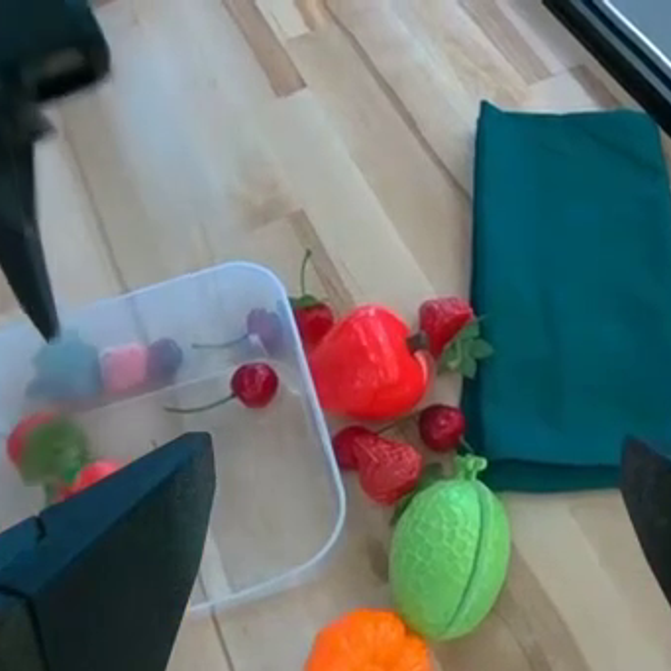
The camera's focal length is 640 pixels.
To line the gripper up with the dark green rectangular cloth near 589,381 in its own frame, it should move 10 cm to the right and 7 cm down.
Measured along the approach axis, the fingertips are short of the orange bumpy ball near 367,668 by 10 cm.
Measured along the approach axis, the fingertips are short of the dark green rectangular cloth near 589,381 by 21 cm.
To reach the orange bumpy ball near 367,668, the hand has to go left.
